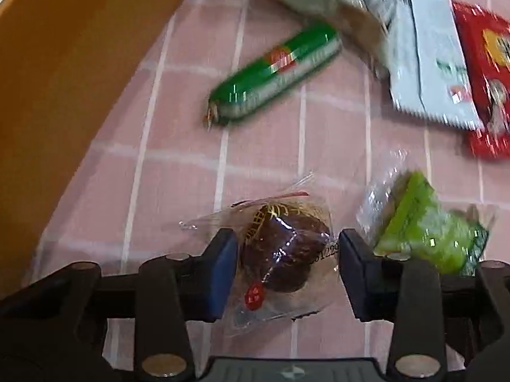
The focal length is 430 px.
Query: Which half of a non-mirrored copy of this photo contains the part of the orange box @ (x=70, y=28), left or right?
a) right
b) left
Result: b) left
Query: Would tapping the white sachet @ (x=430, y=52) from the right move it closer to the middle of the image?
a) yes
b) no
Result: a) yes
